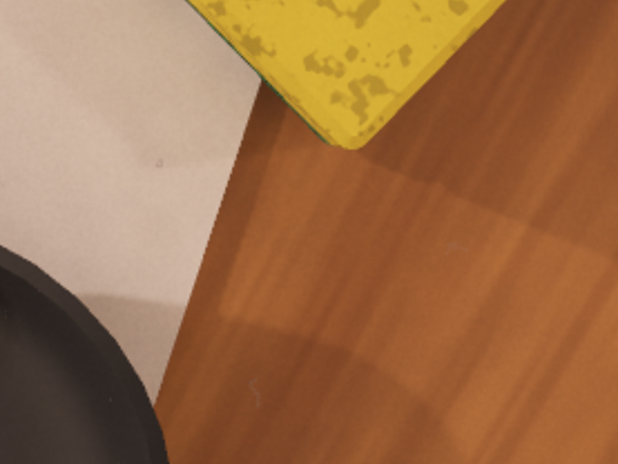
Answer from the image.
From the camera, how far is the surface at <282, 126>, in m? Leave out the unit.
0.167

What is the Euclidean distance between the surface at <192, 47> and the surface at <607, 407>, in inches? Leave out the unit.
4.2

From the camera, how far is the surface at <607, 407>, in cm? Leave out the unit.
18.1

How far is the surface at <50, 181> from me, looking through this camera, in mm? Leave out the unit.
162

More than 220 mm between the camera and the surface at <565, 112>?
no

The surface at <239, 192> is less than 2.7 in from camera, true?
no

